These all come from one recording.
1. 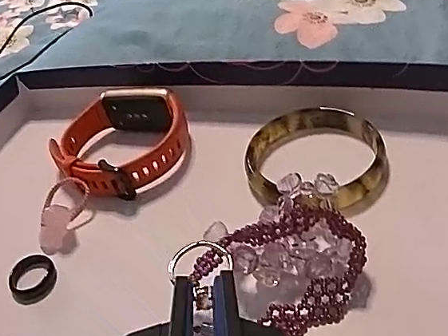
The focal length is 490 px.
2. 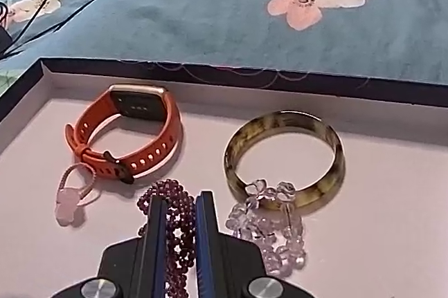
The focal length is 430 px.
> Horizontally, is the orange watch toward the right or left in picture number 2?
left
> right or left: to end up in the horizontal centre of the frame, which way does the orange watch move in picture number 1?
right
